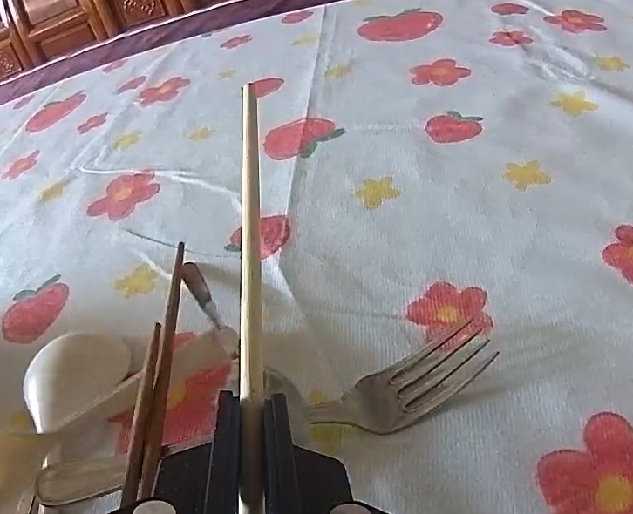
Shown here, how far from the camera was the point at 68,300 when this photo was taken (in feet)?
0.94

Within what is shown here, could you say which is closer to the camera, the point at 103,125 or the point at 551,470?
the point at 551,470

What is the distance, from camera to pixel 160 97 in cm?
47.2

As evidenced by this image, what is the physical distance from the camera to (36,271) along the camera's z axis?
1.040 ft

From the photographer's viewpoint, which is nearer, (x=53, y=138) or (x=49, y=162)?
(x=49, y=162)

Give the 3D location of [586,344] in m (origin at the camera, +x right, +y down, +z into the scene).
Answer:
(0.106, 0.033, 0.189)

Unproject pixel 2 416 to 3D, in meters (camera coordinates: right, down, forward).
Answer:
(-0.159, 0.082, 0.231)

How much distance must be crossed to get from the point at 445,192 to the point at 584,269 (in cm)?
8.6

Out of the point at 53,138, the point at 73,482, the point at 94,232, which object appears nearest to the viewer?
the point at 73,482

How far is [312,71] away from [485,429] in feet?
1.09

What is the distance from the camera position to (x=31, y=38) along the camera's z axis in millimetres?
1249

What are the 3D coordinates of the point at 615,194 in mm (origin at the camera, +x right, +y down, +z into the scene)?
(153, -32, 241)

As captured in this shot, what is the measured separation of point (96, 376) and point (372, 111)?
0.24m

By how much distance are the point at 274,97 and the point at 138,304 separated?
8.32 inches

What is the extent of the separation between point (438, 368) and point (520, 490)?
0.190 ft

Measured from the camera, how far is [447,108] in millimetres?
333

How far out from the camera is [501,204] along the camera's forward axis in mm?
256

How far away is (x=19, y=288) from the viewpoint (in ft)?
1.01

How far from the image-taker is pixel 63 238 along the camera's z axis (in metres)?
0.34

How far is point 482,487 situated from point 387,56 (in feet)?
1.14

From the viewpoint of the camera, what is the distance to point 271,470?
9.2 centimetres

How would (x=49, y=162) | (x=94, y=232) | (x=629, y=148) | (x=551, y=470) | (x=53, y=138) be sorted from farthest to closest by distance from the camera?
(x=53, y=138) > (x=49, y=162) > (x=94, y=232) > (x=629, y=148) > (x=551, y=470)
